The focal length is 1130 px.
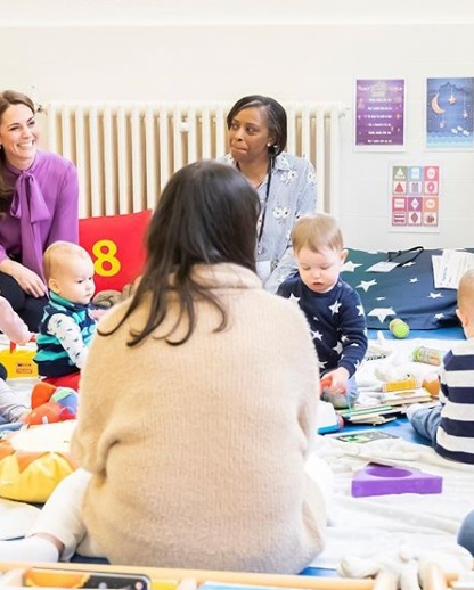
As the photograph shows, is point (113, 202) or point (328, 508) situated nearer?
point (328, 508)

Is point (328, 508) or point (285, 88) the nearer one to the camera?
point (328, 508)

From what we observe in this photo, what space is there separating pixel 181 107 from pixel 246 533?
11.6 feet

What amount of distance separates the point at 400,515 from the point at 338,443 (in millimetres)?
463

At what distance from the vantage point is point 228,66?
5.10 metres

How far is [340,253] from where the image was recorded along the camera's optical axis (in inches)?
124

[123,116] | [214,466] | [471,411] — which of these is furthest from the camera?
[123,116]

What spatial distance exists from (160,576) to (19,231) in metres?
2.90

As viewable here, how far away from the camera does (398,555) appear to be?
6.72 feet

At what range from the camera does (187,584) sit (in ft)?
4.89

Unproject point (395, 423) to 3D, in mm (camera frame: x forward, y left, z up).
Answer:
(3052, -429, -346)

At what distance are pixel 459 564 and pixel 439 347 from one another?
1832 millimetres

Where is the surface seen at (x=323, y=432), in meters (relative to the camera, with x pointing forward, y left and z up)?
(2.94, -0.22, -0.36)

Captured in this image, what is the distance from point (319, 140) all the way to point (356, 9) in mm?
609

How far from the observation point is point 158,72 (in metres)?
5.14

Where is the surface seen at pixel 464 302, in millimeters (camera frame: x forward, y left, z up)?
(2668, -536, -18)

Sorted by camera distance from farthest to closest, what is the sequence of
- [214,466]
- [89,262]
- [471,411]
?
[89,262] → [471,411] → [214,466]

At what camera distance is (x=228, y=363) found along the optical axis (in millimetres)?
1730

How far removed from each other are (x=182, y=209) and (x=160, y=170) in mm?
3389

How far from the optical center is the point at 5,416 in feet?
10.4

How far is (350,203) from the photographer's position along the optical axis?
16.9 feet

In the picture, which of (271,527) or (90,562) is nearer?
(271,527)

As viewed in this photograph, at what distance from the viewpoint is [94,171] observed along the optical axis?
511 cm
